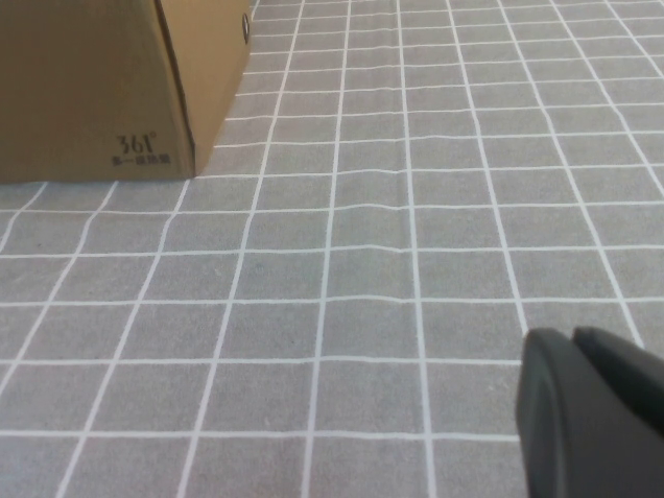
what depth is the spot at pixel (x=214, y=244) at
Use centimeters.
Its depth is about 35.5 centimeters.

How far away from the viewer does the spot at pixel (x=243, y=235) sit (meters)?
Maybe 0.360 meters.

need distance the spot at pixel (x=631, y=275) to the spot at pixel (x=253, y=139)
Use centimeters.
It's about 25.7 centimeters.

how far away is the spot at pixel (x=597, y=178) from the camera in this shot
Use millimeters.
It's roughly 382 millimeters from the lens.

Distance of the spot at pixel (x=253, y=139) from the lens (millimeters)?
Around 444 millimeters.

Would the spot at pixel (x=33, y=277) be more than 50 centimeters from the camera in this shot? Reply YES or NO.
NO

